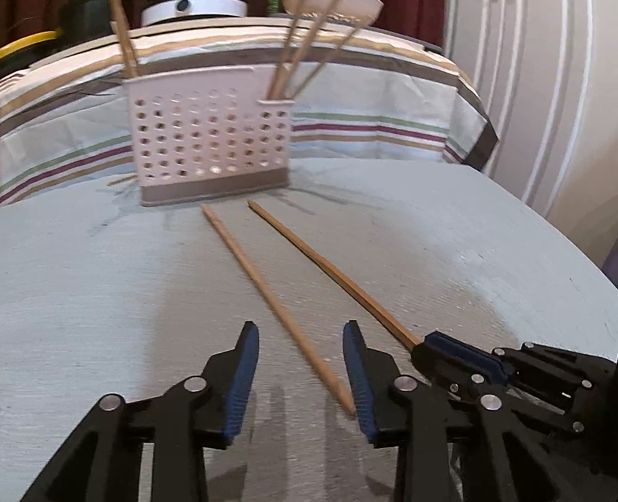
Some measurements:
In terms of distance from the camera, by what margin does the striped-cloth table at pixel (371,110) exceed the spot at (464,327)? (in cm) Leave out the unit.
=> 32.2
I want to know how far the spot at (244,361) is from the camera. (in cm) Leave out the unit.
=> 9.5
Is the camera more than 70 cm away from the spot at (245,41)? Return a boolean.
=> False
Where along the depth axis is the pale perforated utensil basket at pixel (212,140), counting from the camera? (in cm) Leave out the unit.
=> 28.2
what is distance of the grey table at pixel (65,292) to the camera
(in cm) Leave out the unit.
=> 17.6
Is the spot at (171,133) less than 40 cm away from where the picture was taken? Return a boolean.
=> True
